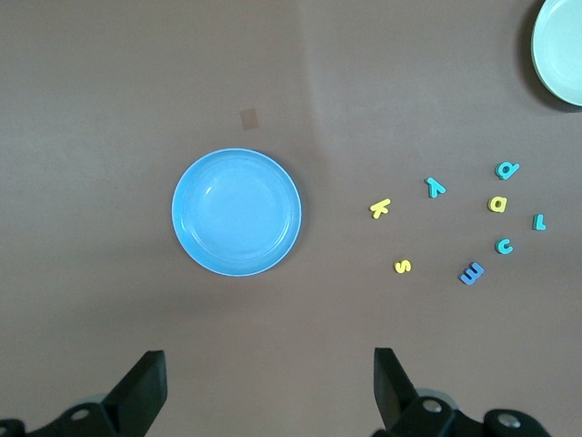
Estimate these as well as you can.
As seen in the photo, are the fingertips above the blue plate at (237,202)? no
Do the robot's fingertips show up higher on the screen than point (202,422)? yes
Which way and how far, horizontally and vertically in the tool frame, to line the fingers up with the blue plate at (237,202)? left: 3.1 in / up: 2.3 in
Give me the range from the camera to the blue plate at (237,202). approximately 21.9 in
